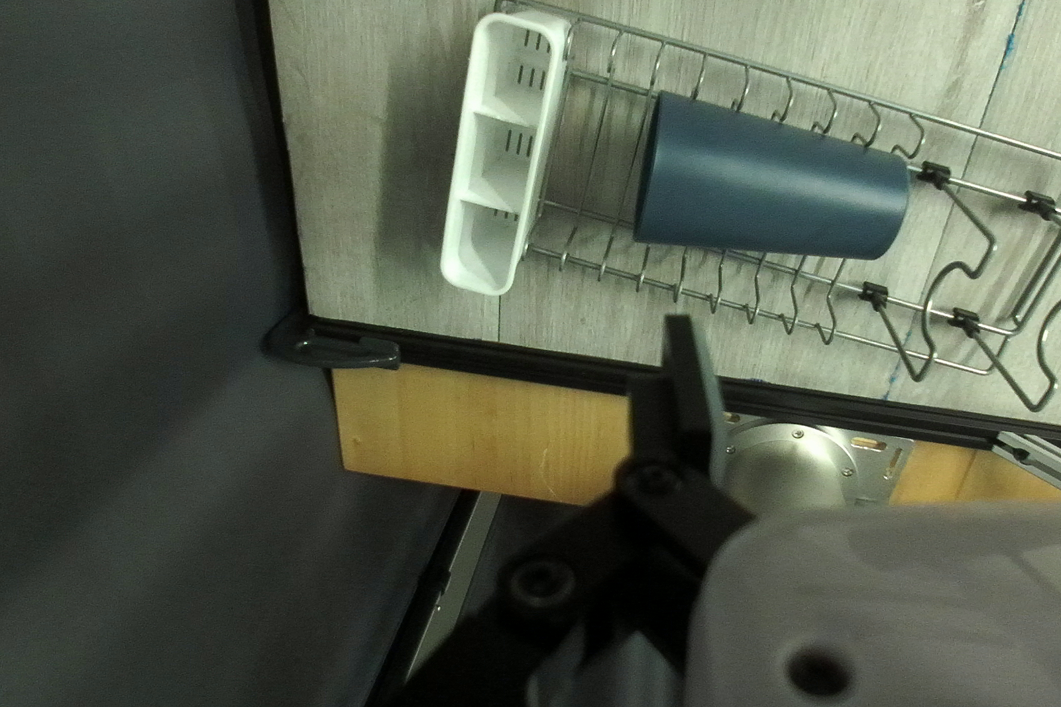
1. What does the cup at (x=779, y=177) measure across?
7.3 centimeters
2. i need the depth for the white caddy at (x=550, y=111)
39.6 centimeters
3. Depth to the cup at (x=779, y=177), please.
39.8 centimeters
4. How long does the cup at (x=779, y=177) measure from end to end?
15.3 centimeters
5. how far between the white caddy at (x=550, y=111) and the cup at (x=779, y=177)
13.2 centimeters
